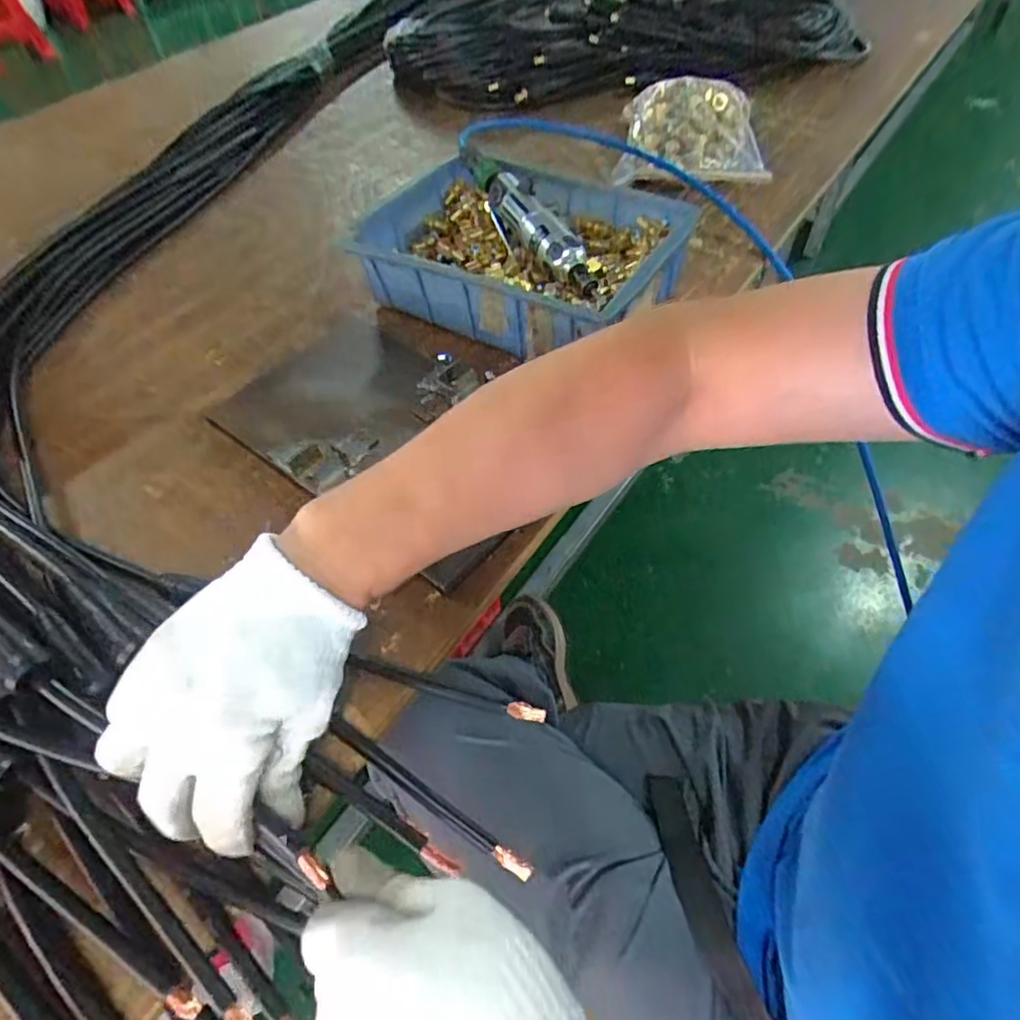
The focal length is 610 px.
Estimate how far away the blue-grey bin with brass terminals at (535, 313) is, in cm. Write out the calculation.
Edges: (353, 230), (671, 295)
Real size ≈ 33.0 cm
Size in pixels = √((671 - 353)² + (295 - 230)²) = 325 px
Distance from the camera = focal length × real size / size in pixels = 610 × 33.0 / 325 = 61.9 cm
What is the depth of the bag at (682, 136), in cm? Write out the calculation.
Edges: (612, 172), (771, 173)
Real size ≈ 20.9 cm
Size in pixels = √((771 - 612)² + (173 - 172)²) = 159 px
Distance from the camera = focal length × real size / size in pixels = 610 × 20.9 / 159 = 80.2 cm
